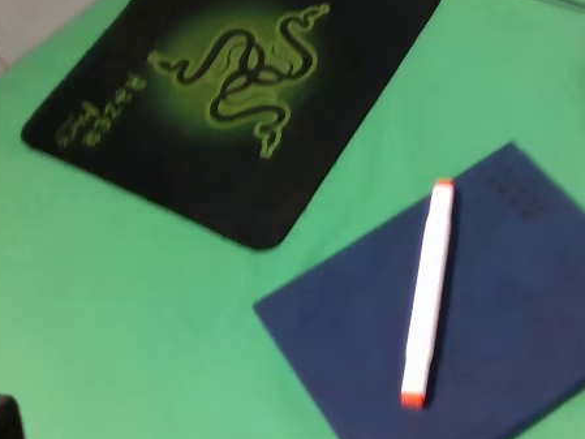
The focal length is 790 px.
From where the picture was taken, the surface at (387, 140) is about 0.58 m away.
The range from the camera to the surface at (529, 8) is 0.61 m.
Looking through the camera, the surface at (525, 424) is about 0.44 m away.
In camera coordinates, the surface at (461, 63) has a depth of 0.60 m.
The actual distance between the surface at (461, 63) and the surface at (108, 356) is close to 0.33 m.
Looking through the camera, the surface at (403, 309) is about 0.49 m away.
